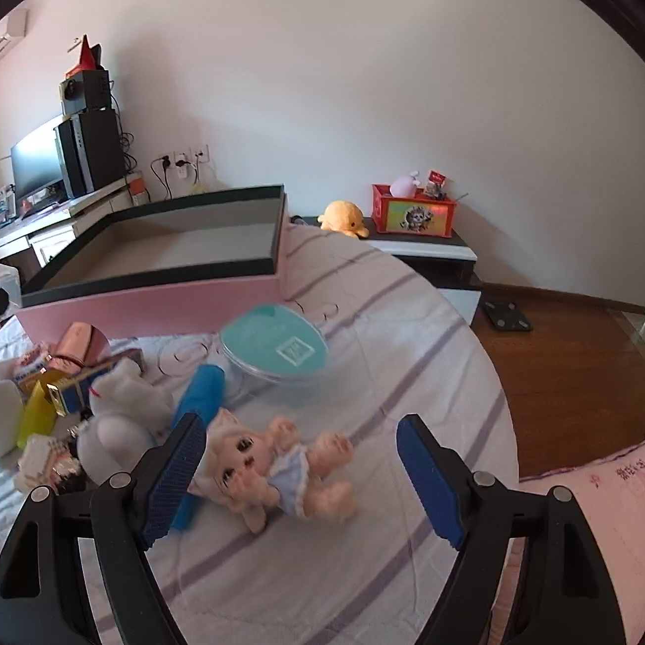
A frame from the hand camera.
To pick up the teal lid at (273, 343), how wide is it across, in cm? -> 5.0 centimetres
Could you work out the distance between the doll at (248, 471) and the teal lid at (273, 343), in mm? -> 78 millimetres
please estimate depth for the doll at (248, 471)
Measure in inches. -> 4.6 inches
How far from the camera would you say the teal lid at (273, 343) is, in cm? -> 17.4 centimetres
